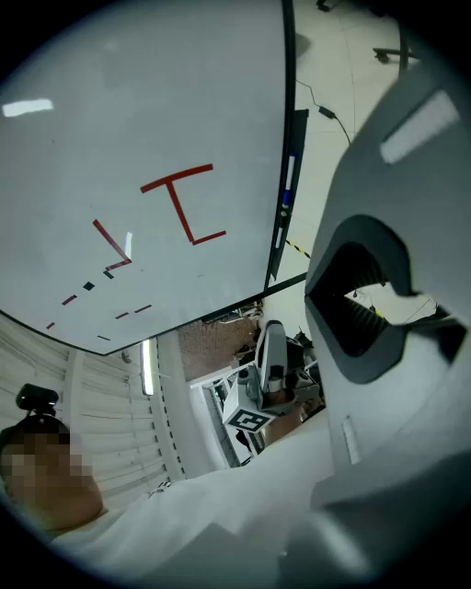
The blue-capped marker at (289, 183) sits twenty-three centimetres from the camera.
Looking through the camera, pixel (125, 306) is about thirty-six centimetres away.
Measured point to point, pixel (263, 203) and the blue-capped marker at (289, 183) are seven centimetres apart.
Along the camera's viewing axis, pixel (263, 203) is twenty-eight centimetres out.
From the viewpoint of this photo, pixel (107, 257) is twenty-two centimetres away.
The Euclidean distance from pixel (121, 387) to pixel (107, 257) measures two hundred seventy-three centimetres.
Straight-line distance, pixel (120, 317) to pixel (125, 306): six centimetres.
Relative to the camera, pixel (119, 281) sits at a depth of twenty-eight centimetres.
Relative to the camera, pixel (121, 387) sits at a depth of one hundred sixty-seven centimetres.
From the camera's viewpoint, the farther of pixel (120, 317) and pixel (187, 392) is pixel (187, 392).
